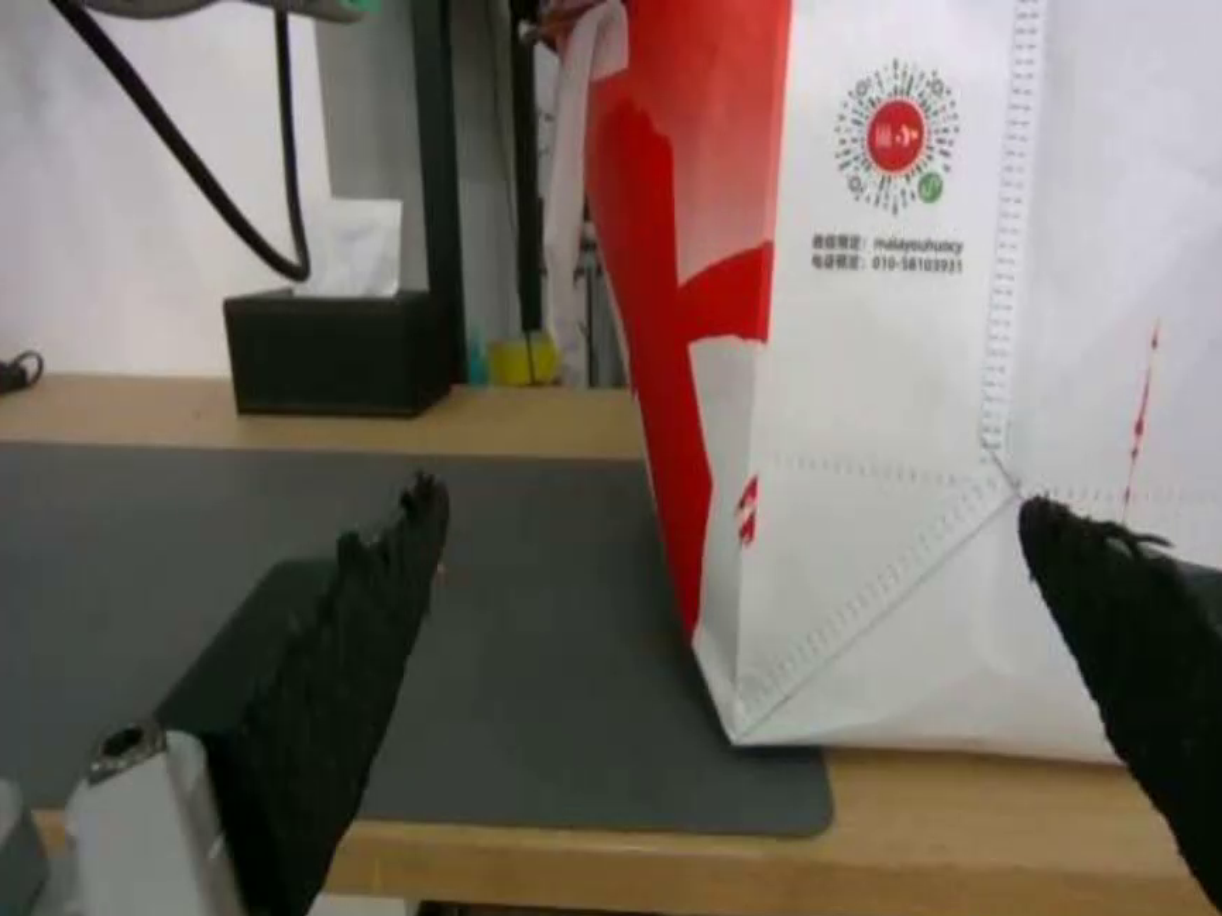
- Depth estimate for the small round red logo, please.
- 9.8 inches
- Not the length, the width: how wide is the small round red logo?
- 0.9 inches
